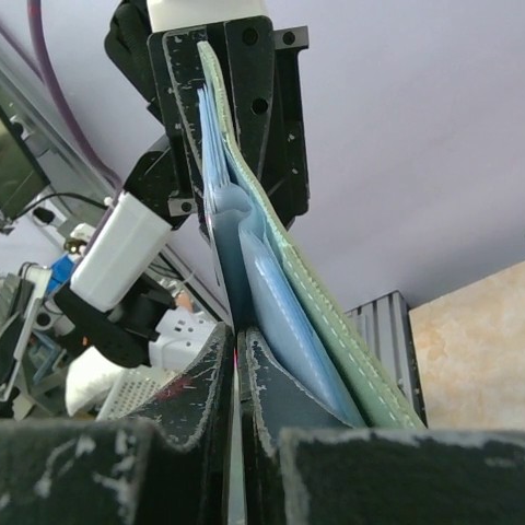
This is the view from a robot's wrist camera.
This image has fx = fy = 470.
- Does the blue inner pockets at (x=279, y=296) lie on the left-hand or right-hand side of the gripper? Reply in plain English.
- To grasp the blue inner pockets at (x=279, y=296), the jaws have to slide right.
